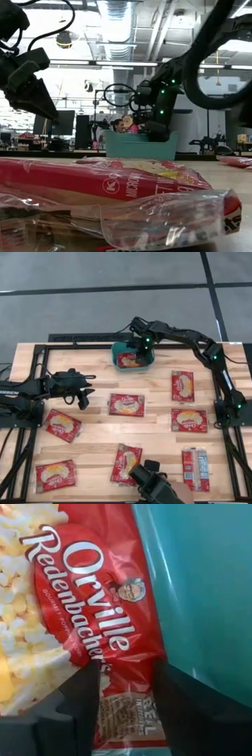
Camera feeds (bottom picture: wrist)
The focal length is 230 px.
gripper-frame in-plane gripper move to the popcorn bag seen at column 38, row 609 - left by 3.9 centimeters and up by 3.0 centimeters
